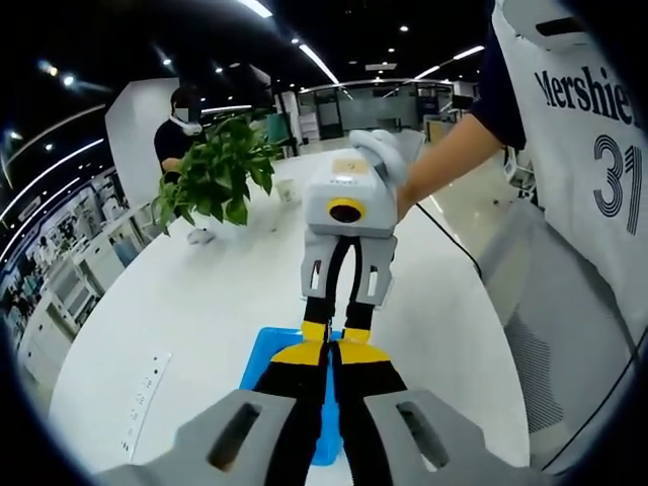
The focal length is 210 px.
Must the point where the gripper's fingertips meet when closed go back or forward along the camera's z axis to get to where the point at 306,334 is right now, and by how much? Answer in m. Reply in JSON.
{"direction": "forward", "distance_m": 0.052}

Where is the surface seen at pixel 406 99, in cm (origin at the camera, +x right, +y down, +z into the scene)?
(221.2, -408.7, 473.4)

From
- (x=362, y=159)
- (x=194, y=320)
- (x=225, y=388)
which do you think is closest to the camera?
(x=362, y=159)

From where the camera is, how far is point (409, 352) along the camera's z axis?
0.827 feet

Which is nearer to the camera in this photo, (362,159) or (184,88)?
(362,159)

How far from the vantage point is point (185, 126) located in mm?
990

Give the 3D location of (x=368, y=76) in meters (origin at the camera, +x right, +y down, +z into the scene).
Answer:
(1.118, -4.714, 4.561)

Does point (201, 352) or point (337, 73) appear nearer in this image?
point (201, 352)

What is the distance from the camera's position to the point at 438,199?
7.815 ft

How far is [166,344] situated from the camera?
0.30m

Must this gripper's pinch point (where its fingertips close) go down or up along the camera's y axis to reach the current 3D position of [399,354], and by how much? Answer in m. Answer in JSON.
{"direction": "down", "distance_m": 0.093}

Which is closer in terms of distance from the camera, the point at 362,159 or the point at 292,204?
the point at 362,159

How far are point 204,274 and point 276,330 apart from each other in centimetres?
33.8

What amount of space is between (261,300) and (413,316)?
0.27 m

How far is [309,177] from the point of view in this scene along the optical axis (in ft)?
3.34

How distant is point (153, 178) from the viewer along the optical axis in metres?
2.17

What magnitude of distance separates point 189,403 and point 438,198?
9.390 feet

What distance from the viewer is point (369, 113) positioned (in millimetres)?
5182

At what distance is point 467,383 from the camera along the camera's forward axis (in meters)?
0.19

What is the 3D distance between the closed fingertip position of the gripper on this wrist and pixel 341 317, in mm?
223

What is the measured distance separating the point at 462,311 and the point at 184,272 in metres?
0.67

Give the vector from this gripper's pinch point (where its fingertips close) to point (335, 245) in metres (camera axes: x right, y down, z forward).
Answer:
(0.003, -0.057, 0.078)

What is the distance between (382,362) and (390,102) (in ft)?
21.38

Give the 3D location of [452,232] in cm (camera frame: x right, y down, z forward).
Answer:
(30.0, -2.9, 45.6)

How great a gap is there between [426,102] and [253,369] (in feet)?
21.71

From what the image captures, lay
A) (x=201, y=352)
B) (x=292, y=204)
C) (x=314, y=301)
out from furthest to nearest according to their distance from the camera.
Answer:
1. (x=292, y=204)
2. (x=201, y=352)
3. (x=314, y=301)

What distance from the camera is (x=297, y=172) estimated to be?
1.15m
